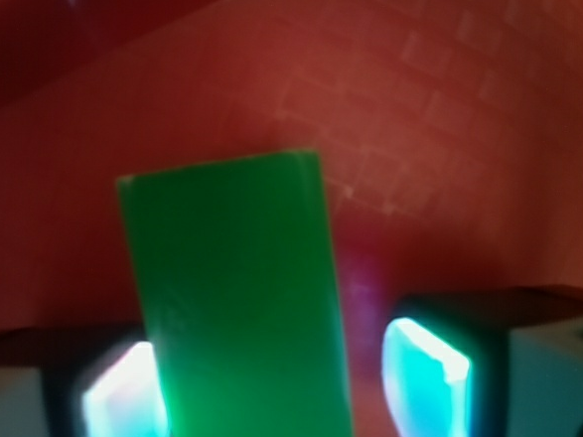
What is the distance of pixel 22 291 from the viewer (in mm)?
65

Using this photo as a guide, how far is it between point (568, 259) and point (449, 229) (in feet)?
0.106

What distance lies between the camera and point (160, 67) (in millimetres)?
62

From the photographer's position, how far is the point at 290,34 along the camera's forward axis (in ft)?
0.208

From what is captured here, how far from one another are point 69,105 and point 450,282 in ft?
0.288

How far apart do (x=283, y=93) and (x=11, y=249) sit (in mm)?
66

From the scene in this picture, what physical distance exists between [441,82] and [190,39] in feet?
0.167

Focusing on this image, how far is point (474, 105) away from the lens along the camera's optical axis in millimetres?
68

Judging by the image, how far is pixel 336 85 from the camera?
65 mm

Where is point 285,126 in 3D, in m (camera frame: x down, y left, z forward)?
(-0.018, 0.001, 0.065)

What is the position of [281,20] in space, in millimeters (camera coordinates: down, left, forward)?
(-39, 2, 63)

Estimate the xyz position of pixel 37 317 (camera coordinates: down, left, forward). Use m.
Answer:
(0.022, 0.055, 0.065)

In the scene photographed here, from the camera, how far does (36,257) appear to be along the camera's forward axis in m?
0.064

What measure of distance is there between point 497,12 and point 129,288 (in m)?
0.097

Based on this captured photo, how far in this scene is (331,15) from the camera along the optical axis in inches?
2.50

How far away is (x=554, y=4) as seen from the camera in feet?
0.219

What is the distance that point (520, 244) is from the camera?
0.237ft
